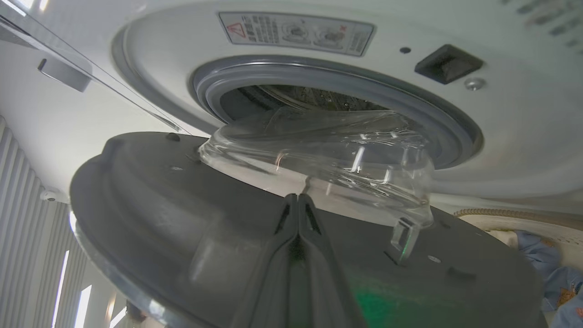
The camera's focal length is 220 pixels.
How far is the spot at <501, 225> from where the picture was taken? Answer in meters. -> 0.400 meters.
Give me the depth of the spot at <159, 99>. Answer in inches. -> It's about 10.7 inches away.
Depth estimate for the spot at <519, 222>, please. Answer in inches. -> It's about 15.2 inches away.
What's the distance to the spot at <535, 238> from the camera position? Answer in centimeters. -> Roughly 38.7 centimeters from the viewpoint.
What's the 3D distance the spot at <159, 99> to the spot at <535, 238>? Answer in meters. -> That's roughly 0.649 meters.
